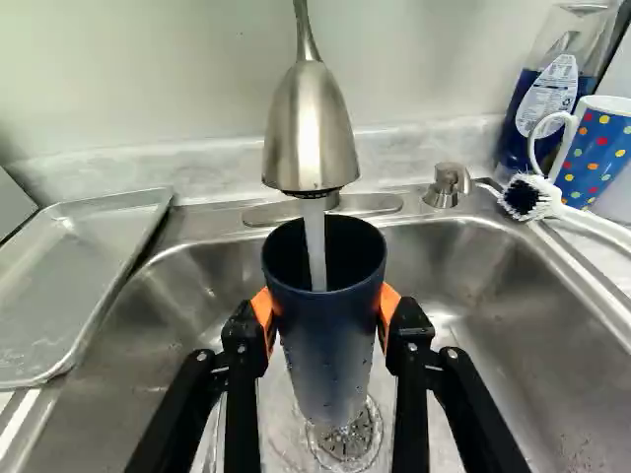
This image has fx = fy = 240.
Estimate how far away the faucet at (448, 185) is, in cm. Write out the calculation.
Actual size ≈ 7.2 cm
Opposite edges: (440, 208), (458, 163)
Apparent size = √((458 − 440)² + (208 − 163)²) = 48 px
Distance = focal length × actual size / apparent size = 240 × 7.2 / 48 = 36.0 cm
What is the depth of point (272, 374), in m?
0.36
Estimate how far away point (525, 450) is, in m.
0.29
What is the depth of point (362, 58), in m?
0.34
